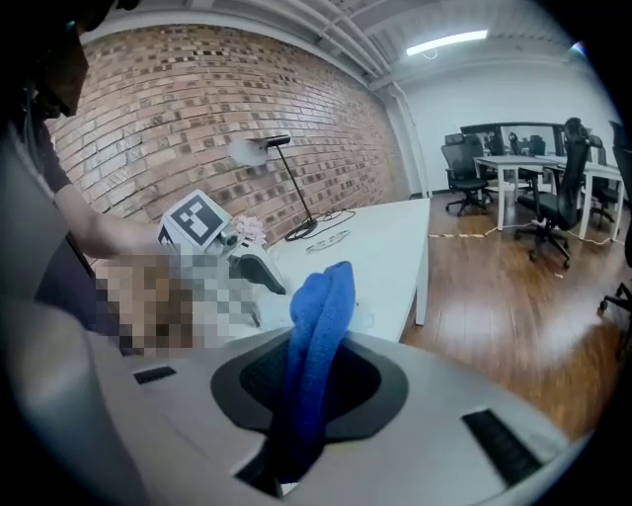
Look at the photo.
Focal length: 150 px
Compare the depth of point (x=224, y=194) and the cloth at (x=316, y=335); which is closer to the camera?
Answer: That's the cloth at (x=316, y=335).
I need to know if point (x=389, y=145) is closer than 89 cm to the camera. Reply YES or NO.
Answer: NO
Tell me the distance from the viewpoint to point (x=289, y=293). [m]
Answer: Its depth is about 0.30 m.
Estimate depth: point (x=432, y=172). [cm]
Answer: About 246 cm.
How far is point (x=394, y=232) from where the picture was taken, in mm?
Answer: Around 360 mm.
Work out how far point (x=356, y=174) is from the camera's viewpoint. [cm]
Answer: Maybe 127 cm.
